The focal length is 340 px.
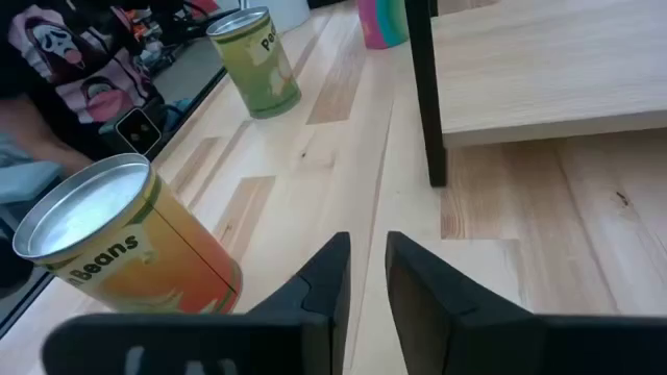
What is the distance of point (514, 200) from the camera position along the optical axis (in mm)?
214

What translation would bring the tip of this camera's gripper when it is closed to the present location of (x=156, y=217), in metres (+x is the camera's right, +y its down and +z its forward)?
(-0.098, -0.005, 0.054)

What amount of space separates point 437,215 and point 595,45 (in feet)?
0.53

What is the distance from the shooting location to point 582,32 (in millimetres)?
247

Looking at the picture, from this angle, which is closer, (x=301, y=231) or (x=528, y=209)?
(x=528, y=209)

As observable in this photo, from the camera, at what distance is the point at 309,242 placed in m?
0.24

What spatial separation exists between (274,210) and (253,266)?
0.05 m

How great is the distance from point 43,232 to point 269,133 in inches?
8.94

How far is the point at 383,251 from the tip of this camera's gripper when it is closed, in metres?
0.11

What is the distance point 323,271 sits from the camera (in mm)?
76

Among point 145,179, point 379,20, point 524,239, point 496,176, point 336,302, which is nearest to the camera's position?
point 336,302

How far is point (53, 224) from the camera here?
0.16 metres

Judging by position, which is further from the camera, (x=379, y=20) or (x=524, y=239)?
(x=379, y=20)

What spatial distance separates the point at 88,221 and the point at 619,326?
0.601ft

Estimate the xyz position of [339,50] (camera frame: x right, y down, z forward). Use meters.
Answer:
(0.003, -0.192, 0.468)

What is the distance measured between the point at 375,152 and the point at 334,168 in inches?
1.49

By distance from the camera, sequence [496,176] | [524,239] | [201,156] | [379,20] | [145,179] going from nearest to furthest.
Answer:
1. [145,179]
2. [524,239]
3. [496,176]
4. [201,156]
5. [379,20]

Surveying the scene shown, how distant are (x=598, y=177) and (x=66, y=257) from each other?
28.8cm

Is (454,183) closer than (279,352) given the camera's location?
No

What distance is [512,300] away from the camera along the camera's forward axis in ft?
0.56

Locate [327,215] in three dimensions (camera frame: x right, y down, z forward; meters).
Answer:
(-0.007, 0.019, 0.251)

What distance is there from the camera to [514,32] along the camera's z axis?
0.28 m

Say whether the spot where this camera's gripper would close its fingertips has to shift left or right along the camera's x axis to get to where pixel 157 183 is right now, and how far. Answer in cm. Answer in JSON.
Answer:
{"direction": "left", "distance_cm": 10.1}

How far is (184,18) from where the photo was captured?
0.73 meters

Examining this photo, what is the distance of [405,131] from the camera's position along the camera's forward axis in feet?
0.97

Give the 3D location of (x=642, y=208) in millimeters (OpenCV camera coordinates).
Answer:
(170, 11, 186)

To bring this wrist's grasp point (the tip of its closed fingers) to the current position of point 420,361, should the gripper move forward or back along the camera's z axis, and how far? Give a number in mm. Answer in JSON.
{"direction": "back", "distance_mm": 36}
